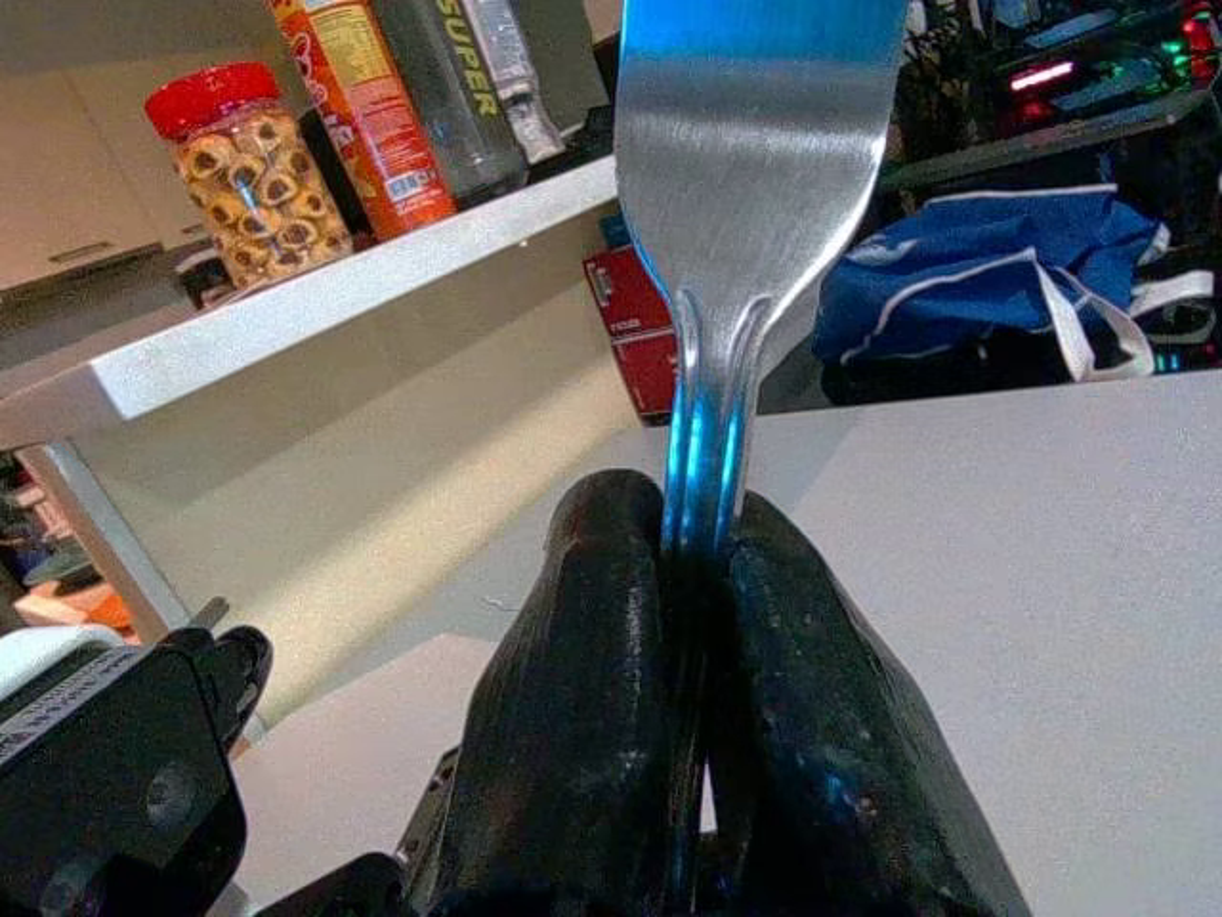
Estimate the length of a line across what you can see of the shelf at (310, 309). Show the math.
True span ≈ 3.4 cm
Edge pixels: (298, 277), (320, 332)
Apparent span = √((320 - 298)² + (332 - 277)²) = 59 px
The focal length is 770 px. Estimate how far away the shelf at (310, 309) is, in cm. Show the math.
Depth = focal length × true span / apparent span = 770 × 3.4 / 59 = 44.4 cm
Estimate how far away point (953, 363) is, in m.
0.794
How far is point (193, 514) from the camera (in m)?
0.595
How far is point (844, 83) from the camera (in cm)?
9.4
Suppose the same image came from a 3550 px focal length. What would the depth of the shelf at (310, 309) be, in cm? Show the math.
Depth = focal length × true span / apparent span = 3550 × 3.4 / 59 = 204.6 cm
